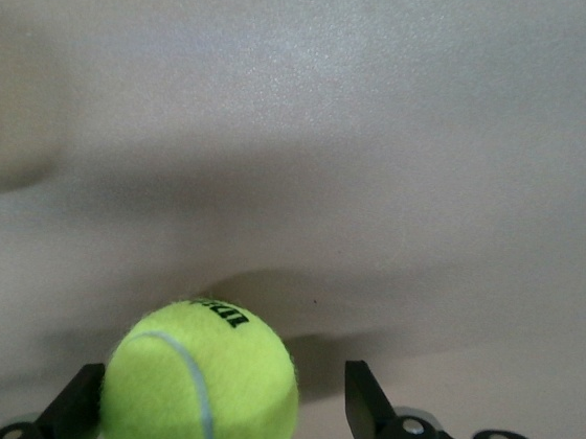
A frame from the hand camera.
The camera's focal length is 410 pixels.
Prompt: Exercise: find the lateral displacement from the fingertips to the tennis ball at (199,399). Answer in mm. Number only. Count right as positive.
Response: -5

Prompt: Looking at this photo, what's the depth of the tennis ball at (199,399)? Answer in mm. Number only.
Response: 116

